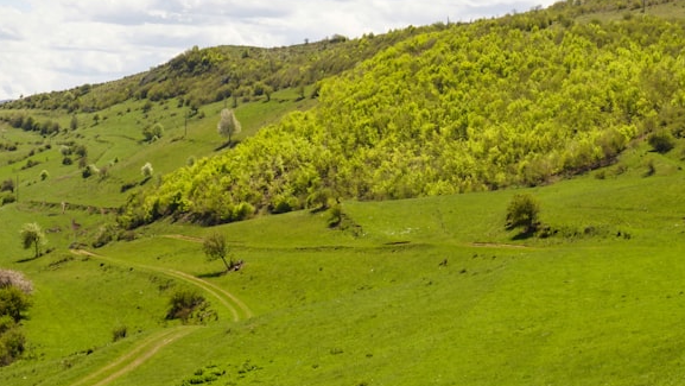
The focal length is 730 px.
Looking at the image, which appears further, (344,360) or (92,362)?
(92,362)

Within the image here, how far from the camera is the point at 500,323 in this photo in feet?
194

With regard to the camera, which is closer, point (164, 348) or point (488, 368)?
point (488, 368)

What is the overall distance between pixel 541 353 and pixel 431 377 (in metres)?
7.90

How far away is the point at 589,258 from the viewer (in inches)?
2926

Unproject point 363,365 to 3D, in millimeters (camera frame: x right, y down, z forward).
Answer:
(1748, 13381, 56907)

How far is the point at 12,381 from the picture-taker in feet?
233

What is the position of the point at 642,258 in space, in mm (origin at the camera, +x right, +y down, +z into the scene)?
(30137, 6599, 70744)

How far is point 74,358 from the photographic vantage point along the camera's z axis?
77.9m

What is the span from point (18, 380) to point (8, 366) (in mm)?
12750

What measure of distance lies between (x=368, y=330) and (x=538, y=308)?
51.5 feet

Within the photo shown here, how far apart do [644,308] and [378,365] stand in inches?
826

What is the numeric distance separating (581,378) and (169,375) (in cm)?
3865

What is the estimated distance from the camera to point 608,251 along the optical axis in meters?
76.7

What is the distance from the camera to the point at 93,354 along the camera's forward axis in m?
77.1

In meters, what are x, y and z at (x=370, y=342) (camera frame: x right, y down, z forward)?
(2.56, 12.98, 63.45)

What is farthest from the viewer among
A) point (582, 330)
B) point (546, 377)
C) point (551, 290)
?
point (551, 290)

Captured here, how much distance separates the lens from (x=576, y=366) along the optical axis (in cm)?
4522

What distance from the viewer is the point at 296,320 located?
76.5 metres

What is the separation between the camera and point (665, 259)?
2698 inches

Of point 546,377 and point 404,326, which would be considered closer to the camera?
point 546,377

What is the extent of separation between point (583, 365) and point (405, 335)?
67.6 ft

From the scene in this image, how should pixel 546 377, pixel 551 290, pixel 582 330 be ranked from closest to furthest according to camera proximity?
pixel 546 377, pixel 582 330, pixel 551 290
